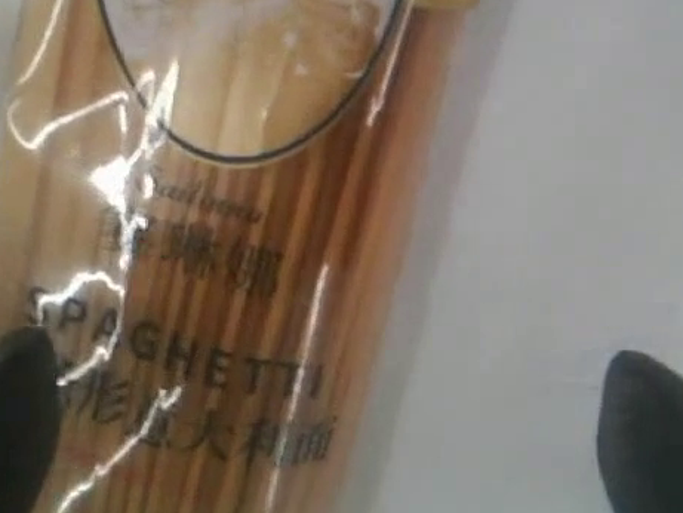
What's the range from the camera to the pack at (203, 246)?
a: 131mm
b: 193mm

a

What's the distance from my viewpoint to the point at (193, 189)?
a: 78mm
b: 129mm

b

Tell me the depth offset from the point at (357, 263) to the point at (500, 295).
a: 29mm
b: 58mm
c: 14mm
d: 7mm

a

